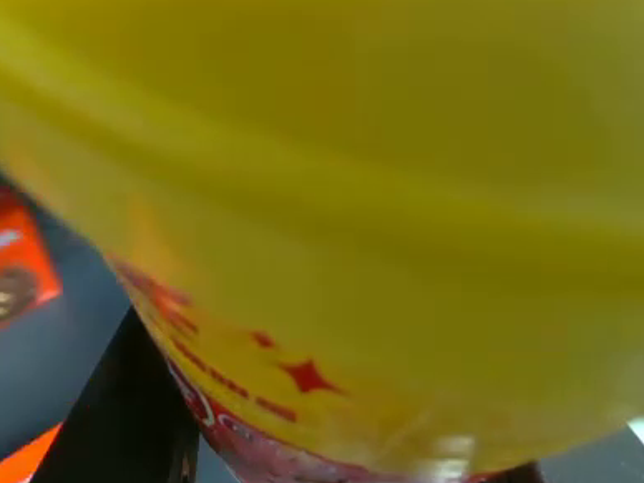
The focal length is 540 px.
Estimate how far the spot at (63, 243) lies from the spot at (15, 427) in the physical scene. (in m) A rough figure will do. 0.17
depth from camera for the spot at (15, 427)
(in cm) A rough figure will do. 36
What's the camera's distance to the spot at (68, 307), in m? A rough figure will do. 0.43
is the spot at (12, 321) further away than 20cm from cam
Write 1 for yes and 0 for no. 1
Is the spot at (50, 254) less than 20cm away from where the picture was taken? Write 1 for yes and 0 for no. 0
